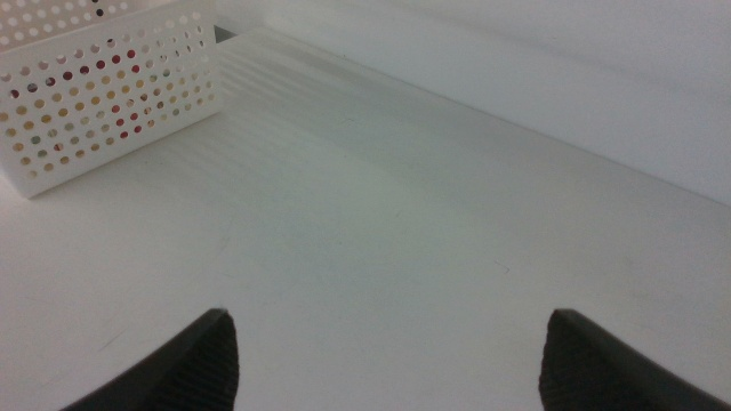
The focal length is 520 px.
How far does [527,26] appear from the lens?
0.554 meters

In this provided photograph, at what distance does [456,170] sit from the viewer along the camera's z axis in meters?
0.555

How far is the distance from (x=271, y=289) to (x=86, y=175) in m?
0.266

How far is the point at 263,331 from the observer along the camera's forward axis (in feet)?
1.310

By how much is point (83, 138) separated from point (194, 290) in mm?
217

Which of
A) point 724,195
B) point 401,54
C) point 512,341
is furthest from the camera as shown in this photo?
point 401,54

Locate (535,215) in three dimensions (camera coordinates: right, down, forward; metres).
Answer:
(0.164, 0.010, 0.500)

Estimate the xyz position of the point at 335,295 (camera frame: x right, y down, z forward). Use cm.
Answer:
(-2.5, 7.5, 42.6)

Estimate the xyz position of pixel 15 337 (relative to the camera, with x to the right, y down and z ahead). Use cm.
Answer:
(-26.8, 10.1, 39.6)

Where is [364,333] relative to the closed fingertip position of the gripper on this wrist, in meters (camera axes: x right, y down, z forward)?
(-0.007, 0.067, 0.278)

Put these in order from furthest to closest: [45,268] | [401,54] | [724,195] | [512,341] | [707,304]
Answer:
1. [401,54]
2. [724,195]
3. [45,268]
4. [707,304]
5. [512,341]

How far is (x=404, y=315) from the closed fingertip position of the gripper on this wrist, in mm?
297

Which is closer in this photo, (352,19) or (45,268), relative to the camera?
(45,268)

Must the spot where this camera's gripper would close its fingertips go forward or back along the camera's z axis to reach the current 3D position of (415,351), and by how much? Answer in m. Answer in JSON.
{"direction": "forward", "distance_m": 0.266}

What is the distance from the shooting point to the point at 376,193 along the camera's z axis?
0.525m

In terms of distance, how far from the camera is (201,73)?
59.5 cm

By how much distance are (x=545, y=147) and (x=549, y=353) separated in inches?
19.96

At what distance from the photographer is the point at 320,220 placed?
49.4cm

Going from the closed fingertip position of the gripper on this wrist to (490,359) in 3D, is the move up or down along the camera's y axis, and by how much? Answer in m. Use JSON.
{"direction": "down", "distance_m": 0.081}

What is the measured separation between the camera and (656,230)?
1.580 feet

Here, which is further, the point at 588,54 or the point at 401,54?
the point at 401,54

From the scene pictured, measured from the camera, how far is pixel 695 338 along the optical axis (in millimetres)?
389

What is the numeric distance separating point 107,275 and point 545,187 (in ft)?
1.382

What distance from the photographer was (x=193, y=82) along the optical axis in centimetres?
59.3

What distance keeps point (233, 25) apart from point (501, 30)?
528 mm

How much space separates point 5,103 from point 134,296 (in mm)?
202

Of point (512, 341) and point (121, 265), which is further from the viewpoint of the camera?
point (121, 265)
